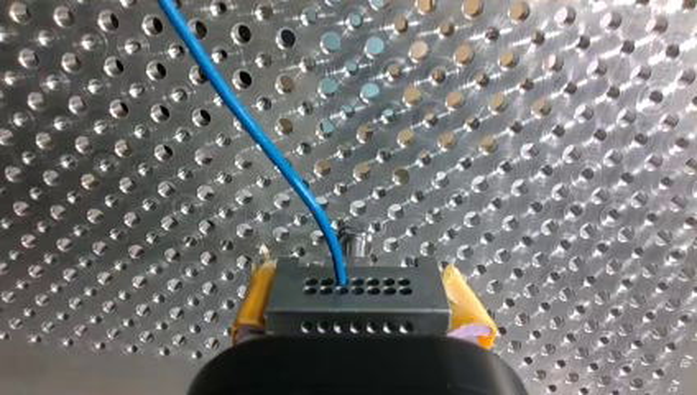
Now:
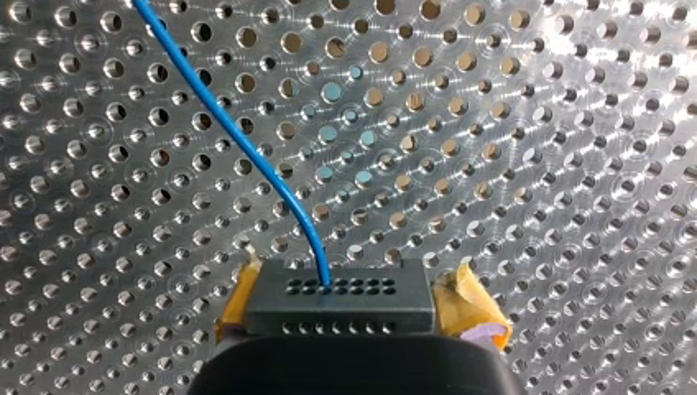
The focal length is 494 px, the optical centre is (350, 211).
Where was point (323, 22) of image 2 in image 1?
out of view
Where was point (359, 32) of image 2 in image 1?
out of view
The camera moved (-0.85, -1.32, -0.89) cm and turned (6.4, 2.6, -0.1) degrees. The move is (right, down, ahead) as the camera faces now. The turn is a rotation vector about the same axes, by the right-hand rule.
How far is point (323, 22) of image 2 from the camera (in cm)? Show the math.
Match in image 1: out of view, so can't triangulate
Depth by eye ≈ 22.2 cm
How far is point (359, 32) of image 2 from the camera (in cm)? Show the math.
Match in image 1: out of view, so can't triangulate
Depth by eye ≈ 22.3 cm
